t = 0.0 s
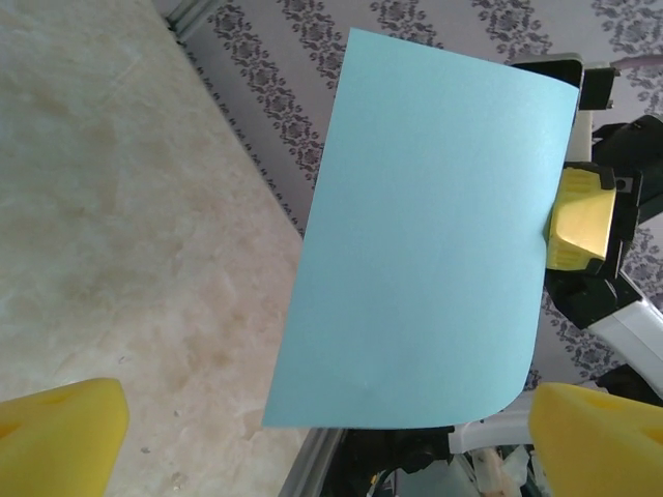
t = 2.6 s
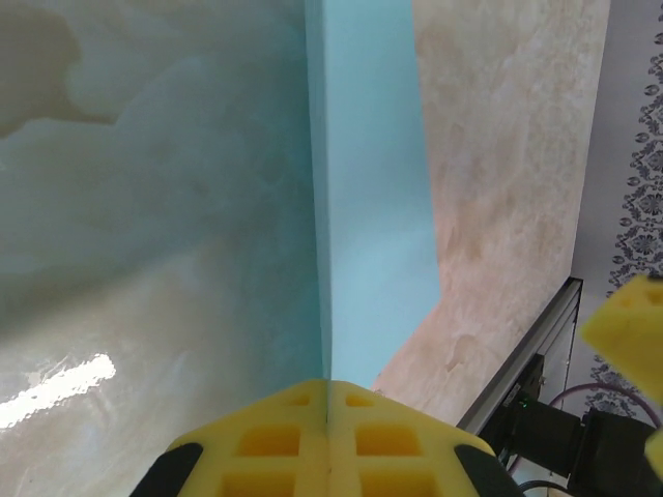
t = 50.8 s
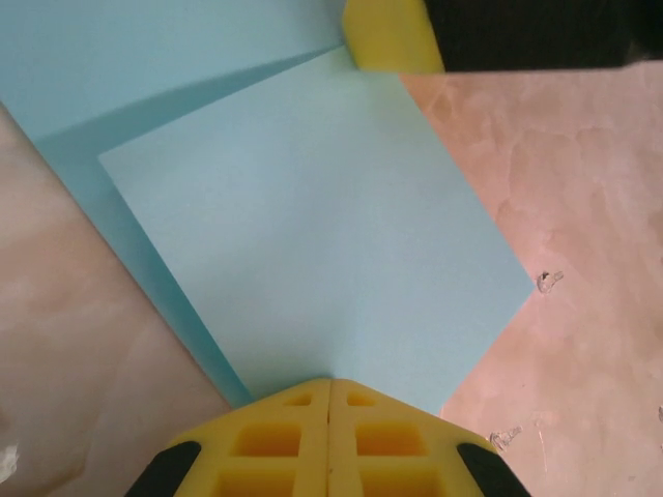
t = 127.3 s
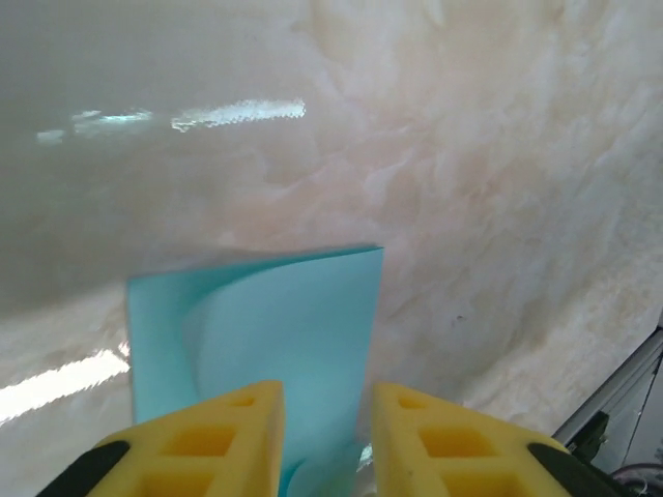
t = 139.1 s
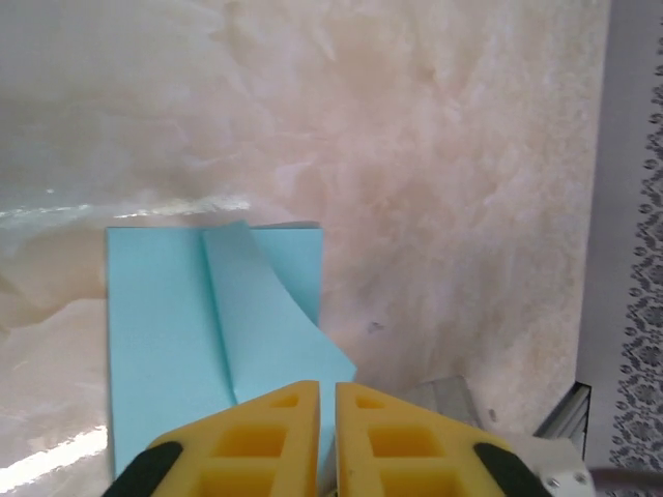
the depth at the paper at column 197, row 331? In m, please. Approximately 0.157 metres.
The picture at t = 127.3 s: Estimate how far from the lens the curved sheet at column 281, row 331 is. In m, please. Approximately 0.146 metres.
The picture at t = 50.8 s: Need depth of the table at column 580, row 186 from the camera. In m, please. Approximately 0.154 metres.
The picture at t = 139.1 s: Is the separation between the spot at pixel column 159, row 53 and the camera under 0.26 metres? Yes.
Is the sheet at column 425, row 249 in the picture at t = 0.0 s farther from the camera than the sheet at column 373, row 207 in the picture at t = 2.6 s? No.
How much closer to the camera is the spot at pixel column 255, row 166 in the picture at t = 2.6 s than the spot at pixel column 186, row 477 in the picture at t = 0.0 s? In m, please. 0.220 metres.
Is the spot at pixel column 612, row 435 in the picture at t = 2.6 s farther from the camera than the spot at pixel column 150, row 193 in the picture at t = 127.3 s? Yes.
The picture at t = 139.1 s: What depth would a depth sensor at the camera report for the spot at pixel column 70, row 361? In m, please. Approximately 0.128 metres.
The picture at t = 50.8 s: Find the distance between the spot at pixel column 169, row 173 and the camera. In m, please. Approximately 0.087 metres.
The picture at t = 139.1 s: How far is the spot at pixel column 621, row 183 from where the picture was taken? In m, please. Approximately 0.559 metres.
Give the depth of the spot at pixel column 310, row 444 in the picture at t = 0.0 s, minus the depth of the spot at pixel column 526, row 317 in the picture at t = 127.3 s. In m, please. 0.239 metres.
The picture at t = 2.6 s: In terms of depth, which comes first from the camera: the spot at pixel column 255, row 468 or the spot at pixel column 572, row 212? The spot at pixel column 255, row 468.
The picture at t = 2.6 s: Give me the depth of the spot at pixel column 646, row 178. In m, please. Approximately 0.549 metres.
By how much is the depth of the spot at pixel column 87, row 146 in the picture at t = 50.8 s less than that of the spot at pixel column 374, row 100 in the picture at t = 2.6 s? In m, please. 0.093 metres.
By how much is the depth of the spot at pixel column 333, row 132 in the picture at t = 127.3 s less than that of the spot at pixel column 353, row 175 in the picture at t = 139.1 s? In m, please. 0.075 metres.
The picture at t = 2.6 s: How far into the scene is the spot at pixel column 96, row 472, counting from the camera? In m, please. Approximately 0.118 metres.
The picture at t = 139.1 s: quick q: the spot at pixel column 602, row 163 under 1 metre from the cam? Yes.
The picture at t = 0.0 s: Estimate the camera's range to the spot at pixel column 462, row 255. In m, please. Approximately 0.147 metres.
